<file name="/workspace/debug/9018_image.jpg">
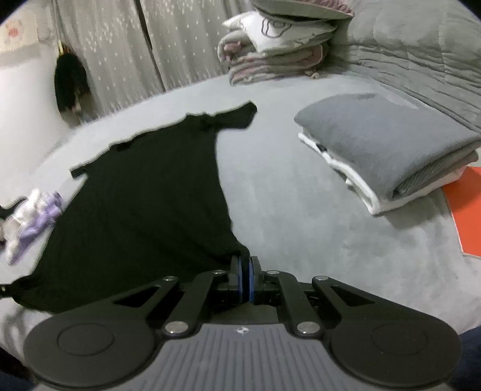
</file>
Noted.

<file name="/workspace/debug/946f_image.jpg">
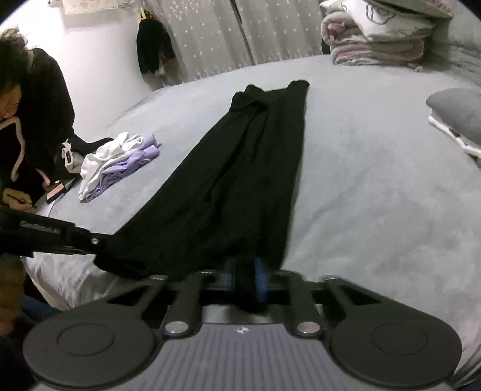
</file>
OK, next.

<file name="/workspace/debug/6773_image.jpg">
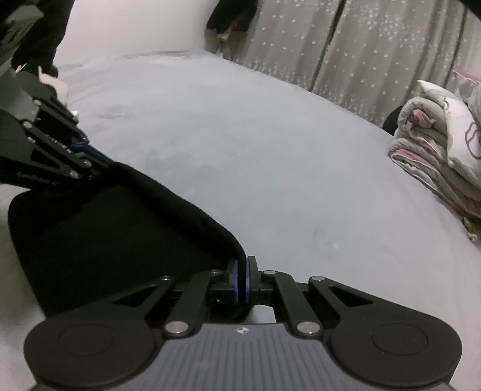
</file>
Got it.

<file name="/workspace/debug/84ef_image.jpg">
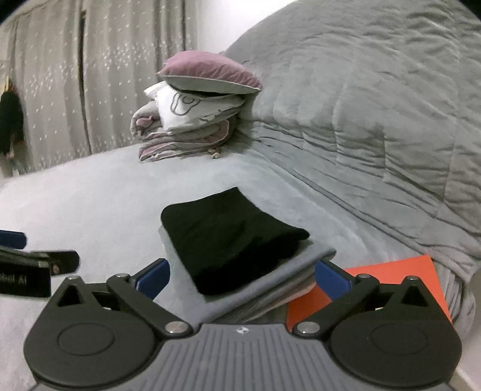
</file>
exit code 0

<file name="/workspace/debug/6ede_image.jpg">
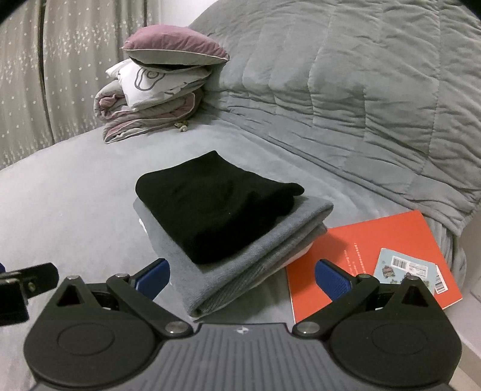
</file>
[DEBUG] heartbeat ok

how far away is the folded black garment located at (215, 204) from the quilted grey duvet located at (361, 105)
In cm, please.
Straight line: 35.6 centimetres.

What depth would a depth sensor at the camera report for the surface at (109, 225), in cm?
Somewhere near 36.4 centimetres.

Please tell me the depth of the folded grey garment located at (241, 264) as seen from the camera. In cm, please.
Its depth is about 20.0 centimetres.

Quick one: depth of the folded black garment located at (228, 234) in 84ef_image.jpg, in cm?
Around 27.6 centimetres.

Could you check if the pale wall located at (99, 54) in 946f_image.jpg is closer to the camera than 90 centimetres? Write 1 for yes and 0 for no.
0

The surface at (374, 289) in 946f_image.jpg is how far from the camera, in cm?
The camera is 12.2 centimetres from the surface at (374, 289) in 946f_image.jpg.

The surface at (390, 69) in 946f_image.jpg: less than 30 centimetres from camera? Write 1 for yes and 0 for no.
0

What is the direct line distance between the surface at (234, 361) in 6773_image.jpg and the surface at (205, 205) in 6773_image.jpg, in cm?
I'd say 20.3 centimetres.

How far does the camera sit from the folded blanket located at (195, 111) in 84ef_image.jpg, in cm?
The camera is 91.1 centimetres from the folded blanket located at (195, 111) in 84ef_image.jpg.

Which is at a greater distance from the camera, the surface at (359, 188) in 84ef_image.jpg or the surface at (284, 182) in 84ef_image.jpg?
The surface at (284, 182) in 84ef_image.jpg, I'd say.

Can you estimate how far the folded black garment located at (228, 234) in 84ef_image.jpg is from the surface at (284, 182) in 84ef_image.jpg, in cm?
My estimate is 37.4 centimetres.

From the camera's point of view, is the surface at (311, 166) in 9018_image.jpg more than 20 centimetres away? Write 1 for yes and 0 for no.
1

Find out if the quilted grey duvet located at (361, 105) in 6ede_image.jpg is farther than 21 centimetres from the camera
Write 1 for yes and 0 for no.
1

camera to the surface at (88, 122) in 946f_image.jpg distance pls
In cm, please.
Estimated at 166.8 centimetres.

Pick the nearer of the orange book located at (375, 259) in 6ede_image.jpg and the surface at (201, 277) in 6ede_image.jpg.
That's the surface at (201, 277) in 6ede_image.jpg.

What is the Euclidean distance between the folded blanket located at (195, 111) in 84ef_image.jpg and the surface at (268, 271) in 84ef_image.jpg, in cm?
It comes to 86.7 centimetres.

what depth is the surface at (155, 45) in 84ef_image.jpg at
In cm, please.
About 195.5 centimetres from the camera.

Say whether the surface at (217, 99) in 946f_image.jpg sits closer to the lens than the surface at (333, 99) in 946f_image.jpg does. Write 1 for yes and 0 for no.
0

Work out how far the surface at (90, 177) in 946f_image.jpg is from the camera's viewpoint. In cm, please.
About 39.6 centimetres from the camera.

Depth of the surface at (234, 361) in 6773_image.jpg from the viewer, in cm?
4.3 centimetres from the camera.

